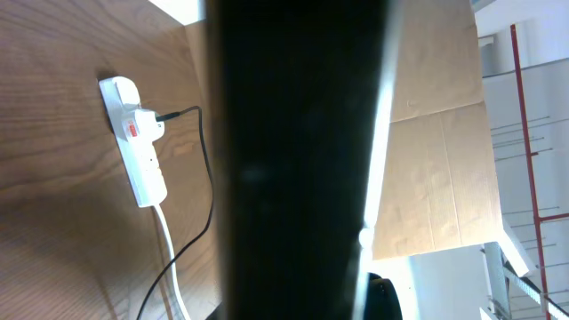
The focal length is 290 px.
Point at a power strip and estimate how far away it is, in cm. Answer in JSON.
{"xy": [137, 128], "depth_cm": 41.5}
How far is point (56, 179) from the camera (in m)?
0.32
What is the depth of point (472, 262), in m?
3.37
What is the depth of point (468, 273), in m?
3.39
